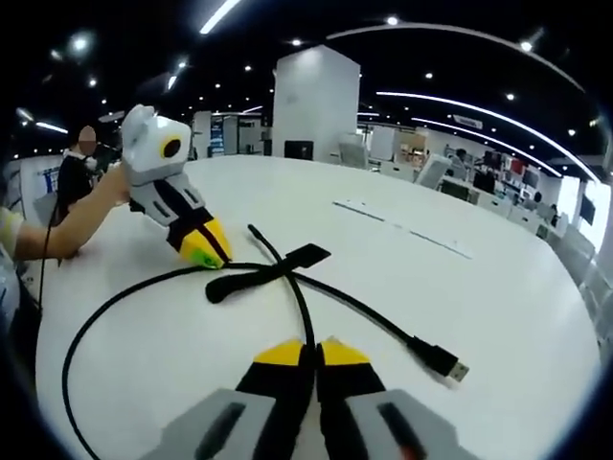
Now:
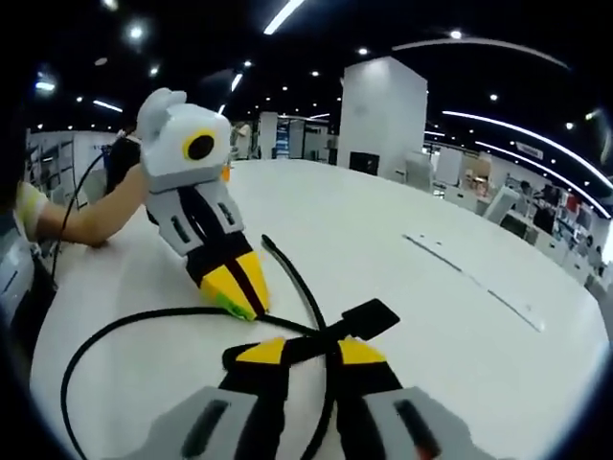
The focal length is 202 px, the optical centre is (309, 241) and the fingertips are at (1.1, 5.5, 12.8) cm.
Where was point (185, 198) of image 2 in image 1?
[159, 188]
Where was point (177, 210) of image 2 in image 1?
[156, 196]
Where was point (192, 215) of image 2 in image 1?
[167, 198]
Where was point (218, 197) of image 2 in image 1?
[183, 185]
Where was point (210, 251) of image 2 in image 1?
[184, 221]
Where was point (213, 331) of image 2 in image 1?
[191, 284]
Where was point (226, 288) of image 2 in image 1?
[200, 244]
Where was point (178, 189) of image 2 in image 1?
[154, 182]
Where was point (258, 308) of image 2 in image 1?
[224, 258]
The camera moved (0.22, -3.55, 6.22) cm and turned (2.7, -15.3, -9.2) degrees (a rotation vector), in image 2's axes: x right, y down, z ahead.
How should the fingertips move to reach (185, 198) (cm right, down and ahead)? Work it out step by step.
Match in image 1: (159, 188)
Lens distortion: too large to triangulate
Depth ≈ 14.3 cm
Right of the camera ≈ -10.4 cm
Down from the camera ≈ -3.6 cm
From the fingertips = (right, down, depth) − fingertips = (-10.4, -3.6, 14.3) − (1.1, 5.5, 12.8) = (-11.5, -9.1, 1.5) cm
Is that point where the fingertips would close? no
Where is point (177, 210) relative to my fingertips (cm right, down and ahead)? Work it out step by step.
Match in image 1: (156, 196)
Lens distortion: too large to triangulate
Depth ≈ 13.5 cm
Right of the camera ≈ -10.5 cm
Down from the camera ≈ -2.5 cm
From the fingertips = (right, down, depth) − fingertips = (-10.5, -2.5, 13.5) − (1.1, 5.5, 12.8) = (-11.6, -8.0, 0.7) cm
Is that point where the fingertips would close? no
